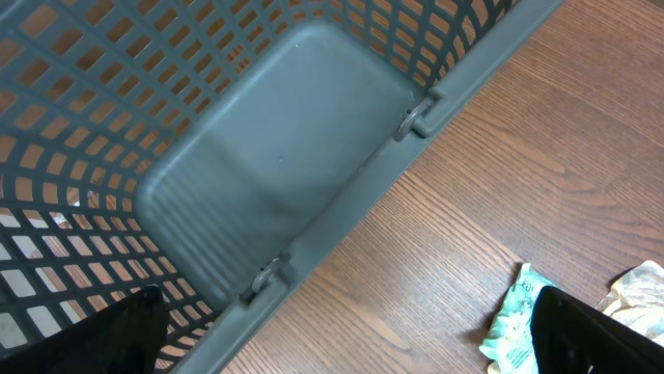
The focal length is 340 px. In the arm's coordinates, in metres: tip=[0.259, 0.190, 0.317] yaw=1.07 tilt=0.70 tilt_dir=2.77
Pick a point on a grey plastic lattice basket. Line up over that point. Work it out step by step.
Grey plastic lattice basket: pixel (209, 138)
Going straight down, the gripper lands at: (360, 278)
Gap right in the picture ≈ -0.198 m
Gap up in the picture ≈ 0.176 m
Picture right, in the arm's axes = (cos(yaw), sin(yaw)) = (cos(1.07), sin(1.07)) = (0.480, 0.877)
Picture up, in the arm's axes = (-sin(yaw), cos(yaw)) = (-0.877, 0.480)
Move = gap right * picture right + gap up * picture up = -0.198 * (0.480, 0.877) + 0.176 * (-0.877, 0.480) = (-0.249, -0.089) m
Goal = tip + move = (0.259, 0.190) + (-0.249, -0.089) = (0.010, 0.101) m
Length of the move = sqrt((-0.249)^2 + (-0.089)^2) = 0.264 m
Lined up before moving (within 0.02 m)? 0.264 >= 0.02, so no
